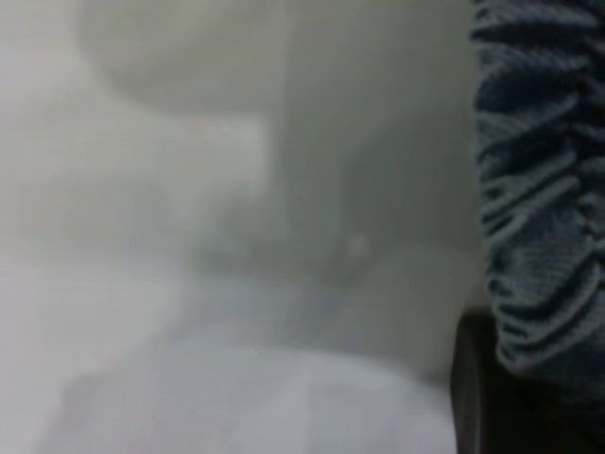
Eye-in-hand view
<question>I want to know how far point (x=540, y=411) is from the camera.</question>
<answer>Roughly 9.1 centimetres</answer>
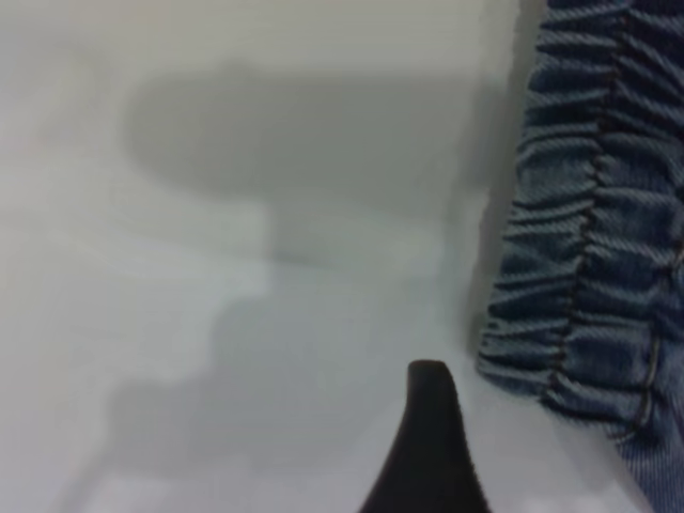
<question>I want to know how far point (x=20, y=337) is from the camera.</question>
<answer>Roughly 16.3 centimetres</answer>
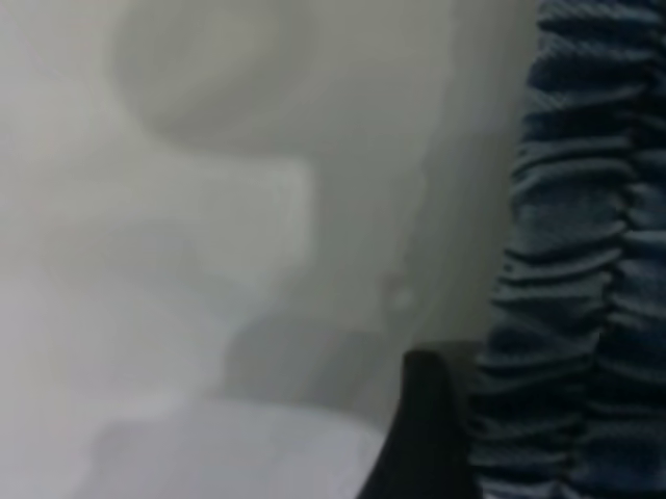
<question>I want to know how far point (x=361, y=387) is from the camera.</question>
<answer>Roughly 13.1 centimetres</answer>
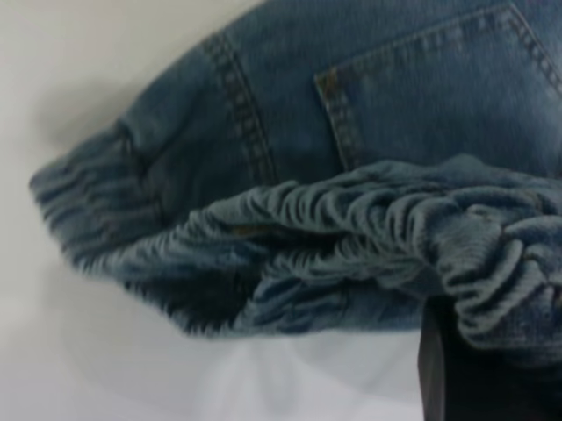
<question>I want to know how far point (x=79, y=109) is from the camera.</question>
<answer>Roughly 23.5 centimetres</answer>
